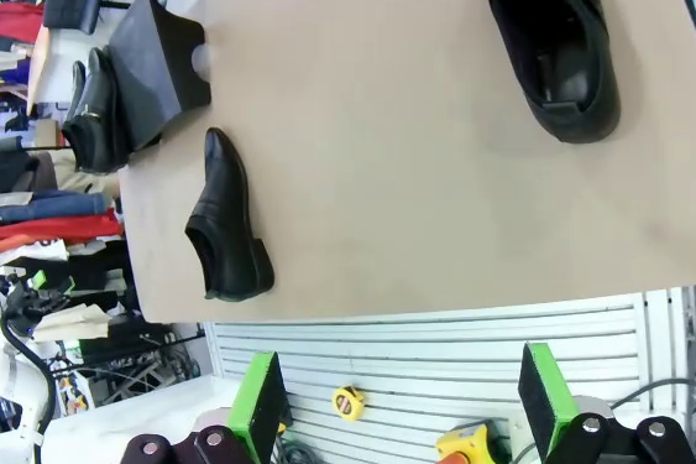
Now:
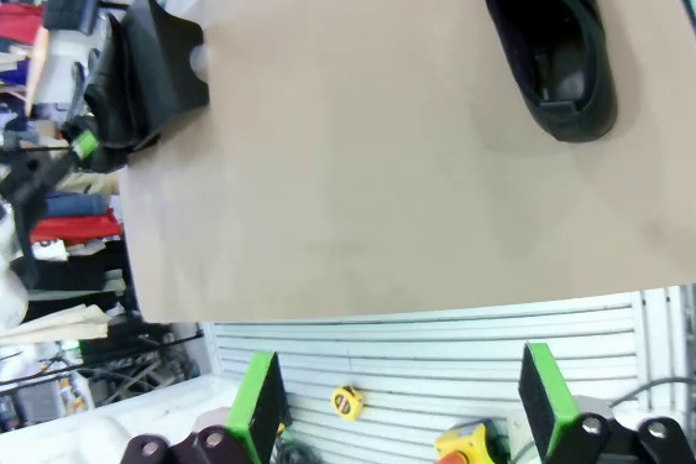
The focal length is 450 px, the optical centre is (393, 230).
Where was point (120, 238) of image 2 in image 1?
[121, 237]
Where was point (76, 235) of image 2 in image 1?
[76, 235]
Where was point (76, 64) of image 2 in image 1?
[76, 63]
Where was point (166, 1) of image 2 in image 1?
[167, 0]
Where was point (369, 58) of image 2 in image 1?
[371, 58]
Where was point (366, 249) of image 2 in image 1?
[368, 249]
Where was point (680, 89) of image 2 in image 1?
[683, 90]
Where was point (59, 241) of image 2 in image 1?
[60, 241]
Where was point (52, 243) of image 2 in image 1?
[52, 242]
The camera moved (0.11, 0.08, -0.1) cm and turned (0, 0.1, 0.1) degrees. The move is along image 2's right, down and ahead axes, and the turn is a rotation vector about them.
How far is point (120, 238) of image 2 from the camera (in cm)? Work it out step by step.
Same point in image 1: (121, 237)
Lens distortion: too large to triangulate
Depth ≈ 184.2 cm
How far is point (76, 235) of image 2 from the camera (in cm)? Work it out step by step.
Same point in image 1: (76, 235)
Lens distortion: too large to triangulate
Depth ≈ 159.2 cm
